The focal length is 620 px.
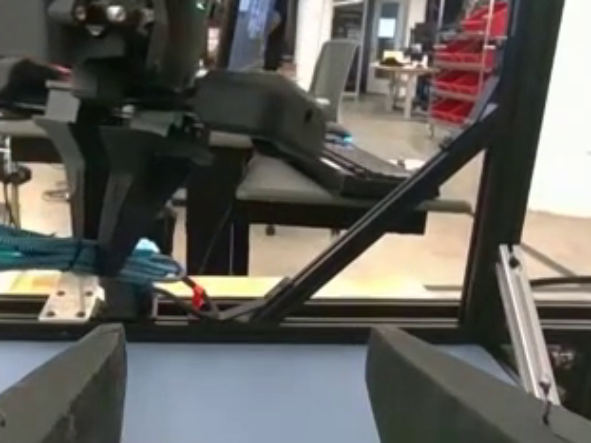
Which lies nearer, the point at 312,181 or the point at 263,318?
the point at 263,318

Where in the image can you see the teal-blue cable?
(8,246)

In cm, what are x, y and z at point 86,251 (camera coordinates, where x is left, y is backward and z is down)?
(10.3, -29.0, 1.5)

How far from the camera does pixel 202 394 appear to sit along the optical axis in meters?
0.525

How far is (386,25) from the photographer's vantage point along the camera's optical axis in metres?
4.843

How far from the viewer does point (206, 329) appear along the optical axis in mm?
617

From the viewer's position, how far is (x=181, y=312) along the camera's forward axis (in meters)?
0.644

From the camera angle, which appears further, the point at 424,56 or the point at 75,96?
the point at 424,56

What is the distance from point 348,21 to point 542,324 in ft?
14.500

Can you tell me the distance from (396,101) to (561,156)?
1275mm

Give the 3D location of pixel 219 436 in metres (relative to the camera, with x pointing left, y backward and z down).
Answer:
(0.060, -0.471, 0.167)

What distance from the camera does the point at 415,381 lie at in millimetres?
91

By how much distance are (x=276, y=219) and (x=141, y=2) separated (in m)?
0.740

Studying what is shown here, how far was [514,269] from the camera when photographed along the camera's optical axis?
631 mm

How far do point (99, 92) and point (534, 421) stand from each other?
24.8cm

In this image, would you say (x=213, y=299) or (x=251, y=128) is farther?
(x=213, y=299)

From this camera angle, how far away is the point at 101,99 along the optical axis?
0.280m

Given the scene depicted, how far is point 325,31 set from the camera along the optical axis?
4.622 meters
